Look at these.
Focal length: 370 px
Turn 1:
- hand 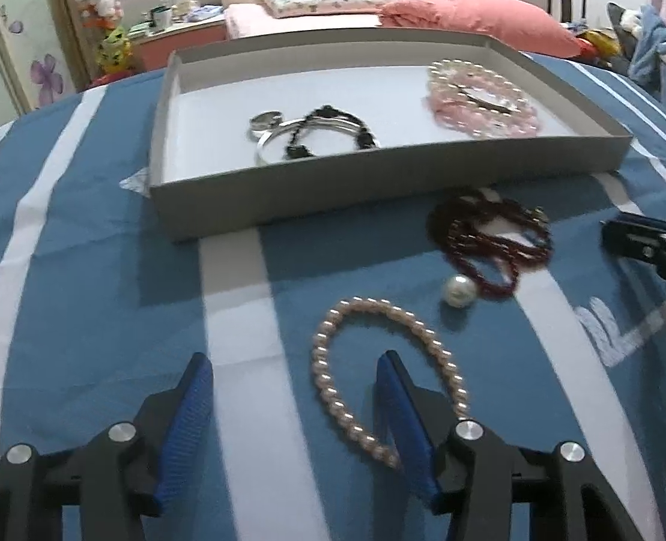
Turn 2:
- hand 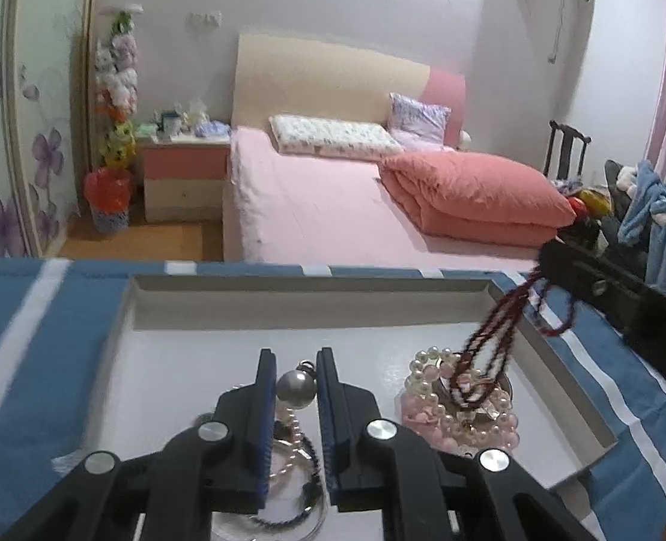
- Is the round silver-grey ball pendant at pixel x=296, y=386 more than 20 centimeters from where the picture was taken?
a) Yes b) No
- b
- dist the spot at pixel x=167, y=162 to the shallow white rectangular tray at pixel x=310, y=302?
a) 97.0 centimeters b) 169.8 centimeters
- b
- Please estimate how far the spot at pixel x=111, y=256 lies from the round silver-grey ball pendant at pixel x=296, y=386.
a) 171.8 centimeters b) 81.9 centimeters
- a
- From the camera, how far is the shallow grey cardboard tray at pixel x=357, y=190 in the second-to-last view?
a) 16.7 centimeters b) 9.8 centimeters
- a
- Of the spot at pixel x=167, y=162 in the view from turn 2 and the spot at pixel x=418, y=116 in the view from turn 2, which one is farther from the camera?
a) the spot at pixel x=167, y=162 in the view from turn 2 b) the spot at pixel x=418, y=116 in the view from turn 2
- b
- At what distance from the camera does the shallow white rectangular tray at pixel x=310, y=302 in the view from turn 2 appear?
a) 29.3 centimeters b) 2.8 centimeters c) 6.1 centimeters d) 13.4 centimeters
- a
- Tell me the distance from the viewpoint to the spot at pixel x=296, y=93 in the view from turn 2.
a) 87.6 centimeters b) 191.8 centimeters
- b
